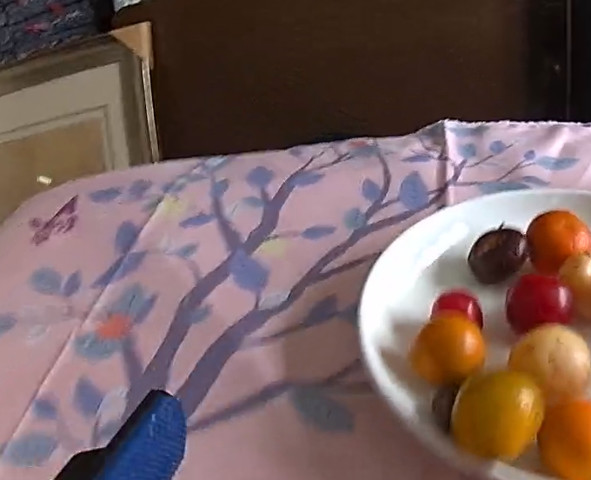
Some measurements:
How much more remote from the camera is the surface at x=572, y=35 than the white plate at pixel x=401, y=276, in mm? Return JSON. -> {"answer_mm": 572}
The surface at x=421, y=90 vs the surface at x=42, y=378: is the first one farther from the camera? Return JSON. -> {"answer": true}
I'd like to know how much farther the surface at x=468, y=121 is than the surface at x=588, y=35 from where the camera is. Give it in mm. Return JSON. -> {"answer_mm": 184}
